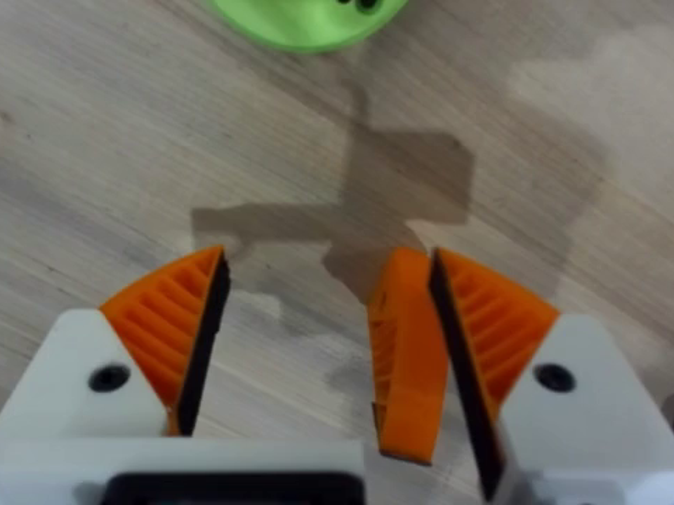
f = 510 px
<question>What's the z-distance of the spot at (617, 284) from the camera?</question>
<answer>0.253 m.</answer>
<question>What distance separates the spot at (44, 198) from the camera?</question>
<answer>0.235 m.</answer>
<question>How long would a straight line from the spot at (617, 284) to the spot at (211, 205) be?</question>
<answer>0.198 m.</answer>
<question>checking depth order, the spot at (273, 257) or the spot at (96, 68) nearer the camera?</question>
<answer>The spot at (96, 68).</answer>
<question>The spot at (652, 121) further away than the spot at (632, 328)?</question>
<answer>No.</answer>
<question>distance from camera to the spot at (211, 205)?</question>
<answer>0.236 m.</answer>
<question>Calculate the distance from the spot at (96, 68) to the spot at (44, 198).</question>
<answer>0.068 m.</answer>
